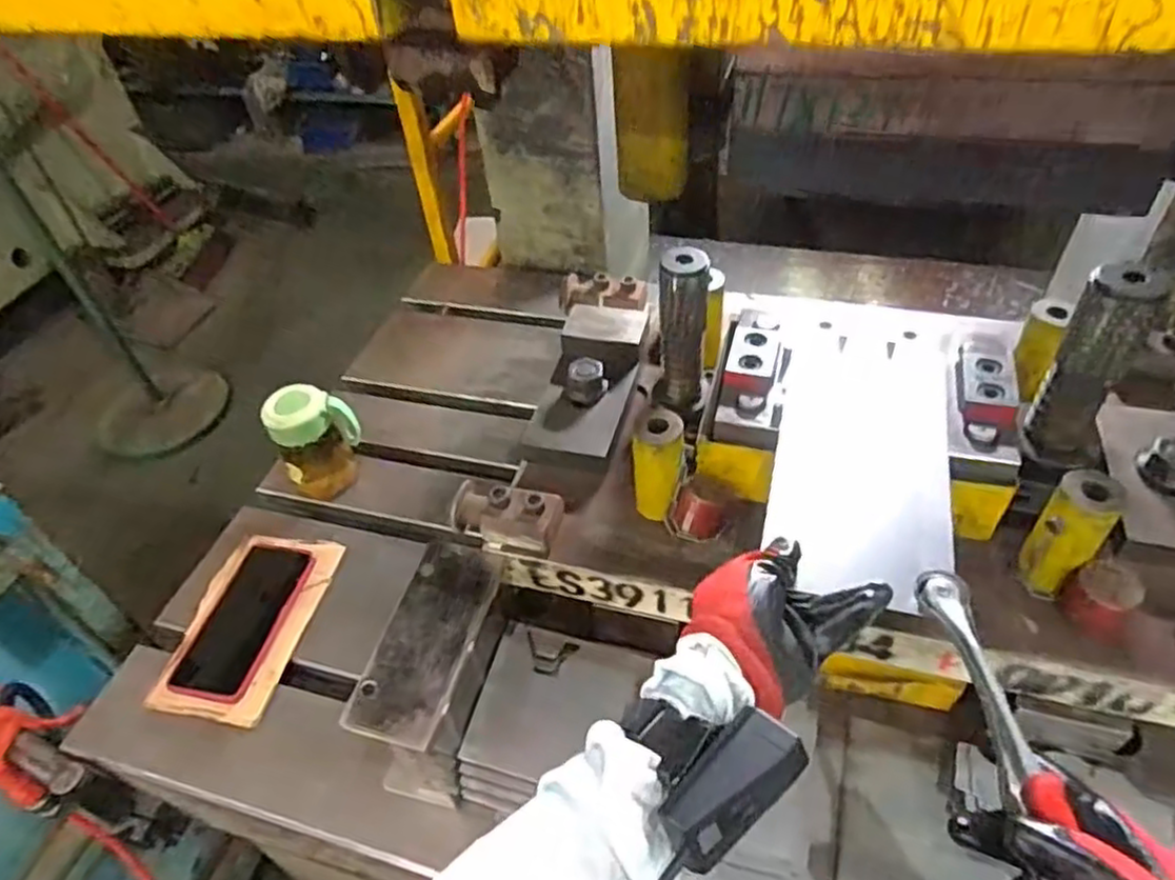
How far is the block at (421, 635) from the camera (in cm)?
56.1
